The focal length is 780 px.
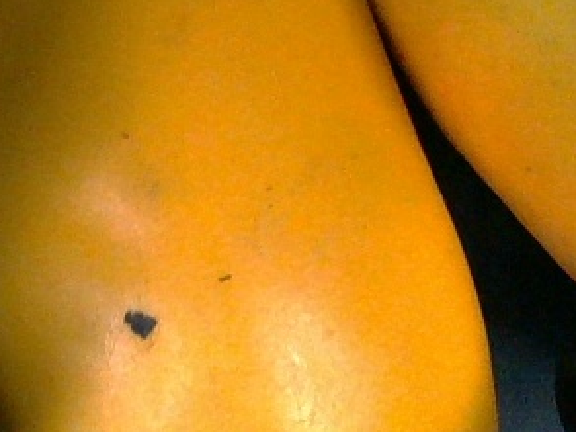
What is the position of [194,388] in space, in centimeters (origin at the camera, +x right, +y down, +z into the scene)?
(-0.9, 1.6, 7.2)

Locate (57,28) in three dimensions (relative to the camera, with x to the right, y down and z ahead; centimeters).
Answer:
(-2.2, -1.8, 7.1)

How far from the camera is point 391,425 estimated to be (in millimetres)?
76

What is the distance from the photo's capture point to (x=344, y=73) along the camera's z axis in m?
0.079

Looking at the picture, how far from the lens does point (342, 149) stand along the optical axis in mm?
76

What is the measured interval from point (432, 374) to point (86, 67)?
0.045 m

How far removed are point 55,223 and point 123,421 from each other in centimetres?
2.0

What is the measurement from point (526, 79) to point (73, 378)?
0.167 feet

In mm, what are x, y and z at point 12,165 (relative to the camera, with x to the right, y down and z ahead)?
(-26, -5, 72)

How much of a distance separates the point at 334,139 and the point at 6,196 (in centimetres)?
3.2

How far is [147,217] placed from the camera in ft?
0.231

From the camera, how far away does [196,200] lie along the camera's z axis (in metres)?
0.071

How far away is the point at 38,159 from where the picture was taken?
71 mm

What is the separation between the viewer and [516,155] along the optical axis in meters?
0.082

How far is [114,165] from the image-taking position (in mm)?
70

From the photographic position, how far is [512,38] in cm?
7.5
